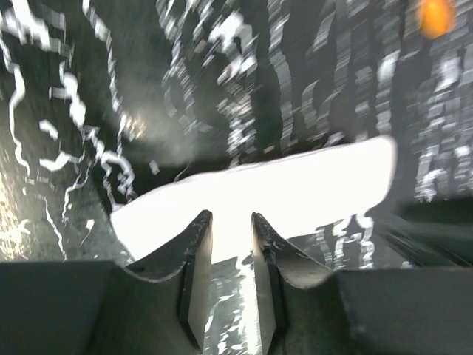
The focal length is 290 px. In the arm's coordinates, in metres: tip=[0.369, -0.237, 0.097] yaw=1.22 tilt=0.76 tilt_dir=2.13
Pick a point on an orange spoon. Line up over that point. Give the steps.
Orange spoon: pixel (436, 14)
Going straight down, the gripper lands at: (178, 176)
Error right in the image ≈ 0.281 m
Error up in the image ≈ 0.145 m
Image right, in the arm's axes = (cos(yaw), sin(yaw)) = (cos(1.22), sin(1.22)) = (0.344, 0.939)
Image up, in the arm's axes = (-sin(yaw), cos(yaw)) = (-0.939, 0.344)
Move = error right × image right + error up × image up = 0.281 × (0.344, 0.939) + 0.145 × (-0.939, 0.344) = (-0.039, 0.314) m
Goal = tip + move = (0.369, -0.237) + (-0.039, 0.314) = (0.330, 0.077) m
Distance to move = √((-0.039)² + 0.314²) = 0.316 m
Lined up to begin with (within 0.02 m)? 0.316 ≥ 0.02, so no
